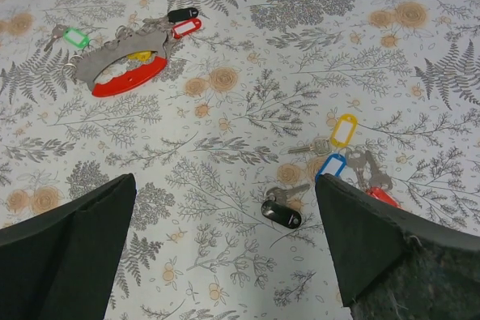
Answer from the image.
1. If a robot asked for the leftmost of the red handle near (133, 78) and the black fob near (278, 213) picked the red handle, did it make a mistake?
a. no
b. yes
a. no
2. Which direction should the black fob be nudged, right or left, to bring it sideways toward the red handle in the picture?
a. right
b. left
b. left
